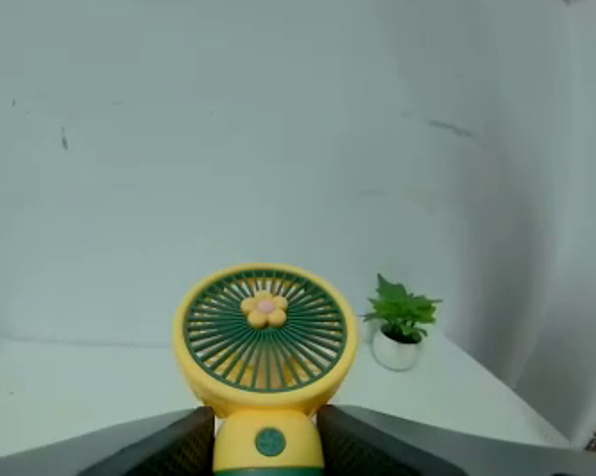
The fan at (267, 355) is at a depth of 9 cm.
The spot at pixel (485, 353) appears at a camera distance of 42 cm.
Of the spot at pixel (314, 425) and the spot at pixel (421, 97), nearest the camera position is the spot at pixel (314, 425).
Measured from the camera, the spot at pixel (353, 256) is 33 cm away.
